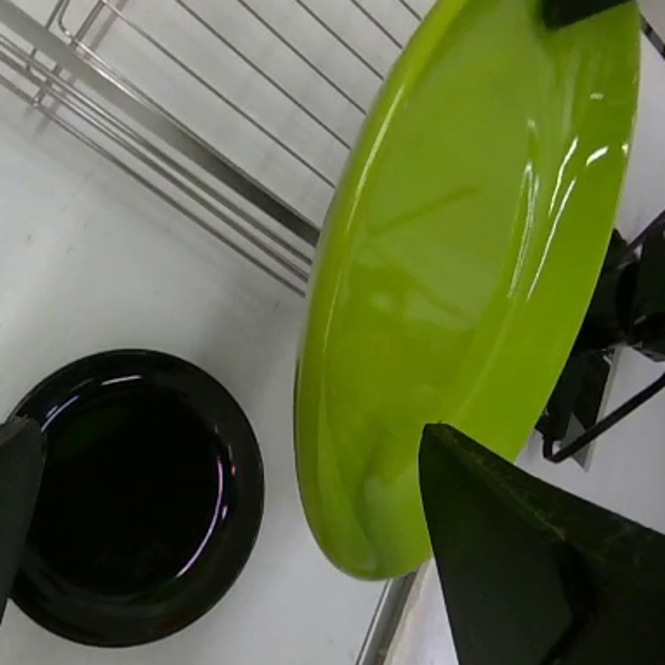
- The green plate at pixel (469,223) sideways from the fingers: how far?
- Right: 6.2 centimetres.
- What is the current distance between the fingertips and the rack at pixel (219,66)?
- 32.4 centimetres.
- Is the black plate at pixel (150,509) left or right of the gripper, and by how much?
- Left: 4.8 centimetres.
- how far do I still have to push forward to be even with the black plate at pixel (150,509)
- 8.4 centimetres.
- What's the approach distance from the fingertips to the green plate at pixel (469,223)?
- 6.0 centimetres.
